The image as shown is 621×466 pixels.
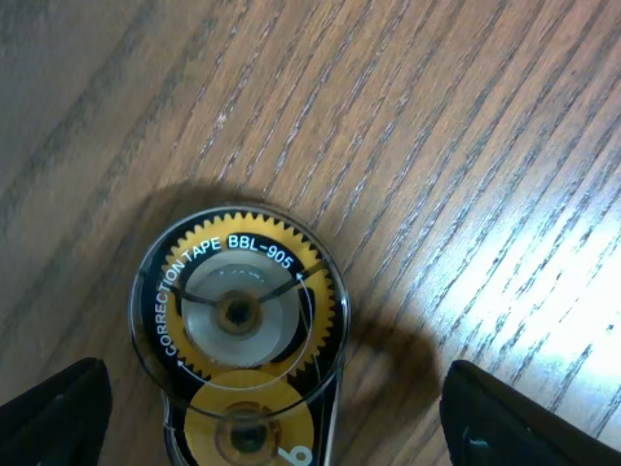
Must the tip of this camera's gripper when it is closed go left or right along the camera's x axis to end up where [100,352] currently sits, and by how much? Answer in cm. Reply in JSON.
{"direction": "left", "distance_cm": 4.4}

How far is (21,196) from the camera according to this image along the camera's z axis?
0.323ft

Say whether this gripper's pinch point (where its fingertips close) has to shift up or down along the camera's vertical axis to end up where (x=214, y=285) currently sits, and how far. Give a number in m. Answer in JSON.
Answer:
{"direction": "up", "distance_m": 0.022}

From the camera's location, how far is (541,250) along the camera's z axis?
0.10 m

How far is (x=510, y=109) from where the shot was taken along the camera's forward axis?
99 mm

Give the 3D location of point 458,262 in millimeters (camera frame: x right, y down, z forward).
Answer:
(34, 7, 101)

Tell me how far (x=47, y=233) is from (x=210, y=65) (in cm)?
5.8

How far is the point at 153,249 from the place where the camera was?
9.2 centimetres

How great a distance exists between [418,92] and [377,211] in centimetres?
2.9

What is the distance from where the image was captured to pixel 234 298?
0.300 ft

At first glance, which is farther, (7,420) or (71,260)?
(71,260)

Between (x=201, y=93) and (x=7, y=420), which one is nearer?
(x=7, y=420)

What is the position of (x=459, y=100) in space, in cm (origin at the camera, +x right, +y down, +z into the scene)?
(3.4, -3.0, 9.8)

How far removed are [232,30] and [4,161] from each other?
65mm

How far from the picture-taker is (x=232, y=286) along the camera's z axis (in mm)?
91

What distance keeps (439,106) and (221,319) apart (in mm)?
68

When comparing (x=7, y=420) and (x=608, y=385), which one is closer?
(x=7, y=420)

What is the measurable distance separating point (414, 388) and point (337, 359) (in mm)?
24

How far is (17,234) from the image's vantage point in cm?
9.9

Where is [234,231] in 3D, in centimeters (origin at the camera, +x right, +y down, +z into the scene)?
(-1.7, 0.0, 9.1)

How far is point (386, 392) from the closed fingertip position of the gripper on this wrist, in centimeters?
3.0

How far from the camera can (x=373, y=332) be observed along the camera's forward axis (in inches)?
4.05

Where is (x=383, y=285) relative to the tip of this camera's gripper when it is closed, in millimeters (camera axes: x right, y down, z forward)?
(27, -21, 7)

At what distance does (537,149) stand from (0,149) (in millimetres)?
128

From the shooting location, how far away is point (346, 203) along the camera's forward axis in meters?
0.10
